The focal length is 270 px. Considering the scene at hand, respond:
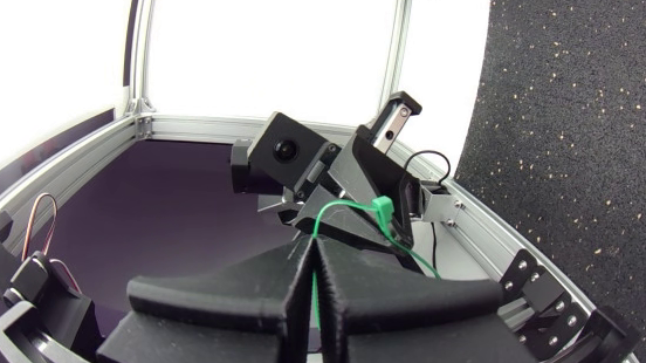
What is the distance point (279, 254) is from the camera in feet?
0.252

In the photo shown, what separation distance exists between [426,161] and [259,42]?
0.544 meters

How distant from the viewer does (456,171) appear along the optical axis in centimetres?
48.1

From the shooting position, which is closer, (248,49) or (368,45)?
(248,49)

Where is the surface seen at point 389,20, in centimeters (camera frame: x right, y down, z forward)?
(20.5, -48.9, 68.8)

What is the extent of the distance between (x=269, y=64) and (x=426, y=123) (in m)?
0.453

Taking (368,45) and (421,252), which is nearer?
(421,252)

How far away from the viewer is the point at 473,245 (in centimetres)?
39.9

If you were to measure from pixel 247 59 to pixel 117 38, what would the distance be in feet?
1.258

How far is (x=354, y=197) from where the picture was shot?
136mm

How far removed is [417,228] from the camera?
0.629m

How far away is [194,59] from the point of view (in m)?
0.634

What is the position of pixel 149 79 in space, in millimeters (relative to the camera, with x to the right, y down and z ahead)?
(-512, -297, 620)

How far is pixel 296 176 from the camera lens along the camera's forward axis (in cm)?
20.0

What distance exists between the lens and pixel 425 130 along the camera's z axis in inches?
24.00

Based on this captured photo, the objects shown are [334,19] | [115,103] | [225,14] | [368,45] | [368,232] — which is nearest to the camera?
[368,232]

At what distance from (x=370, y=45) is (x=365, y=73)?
0.294ft

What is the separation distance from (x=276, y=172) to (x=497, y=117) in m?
0.390

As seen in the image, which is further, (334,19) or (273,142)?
(334,19)

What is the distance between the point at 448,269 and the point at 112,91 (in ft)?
2.993

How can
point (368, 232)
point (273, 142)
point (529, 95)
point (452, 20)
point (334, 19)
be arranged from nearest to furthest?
point (368, 232) < point (273, 142) < point (529, 95) < point (452, 20) < point (334, 19)

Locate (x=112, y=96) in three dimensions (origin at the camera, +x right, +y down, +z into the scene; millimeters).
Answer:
(-549, -216, 509)

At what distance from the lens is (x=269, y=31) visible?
0.647m
